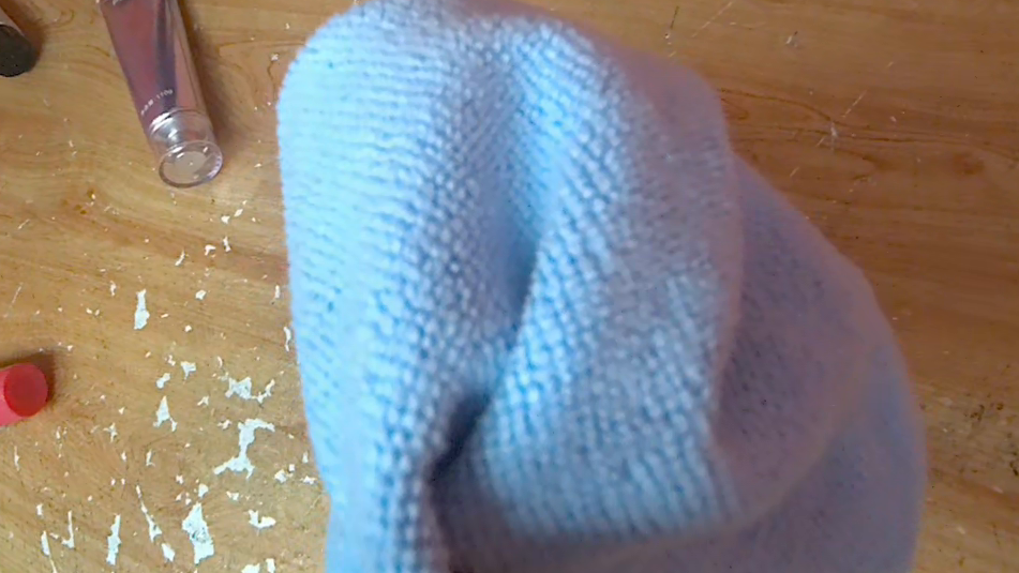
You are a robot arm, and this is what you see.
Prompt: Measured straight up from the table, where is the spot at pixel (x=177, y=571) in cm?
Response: 0.0 cm

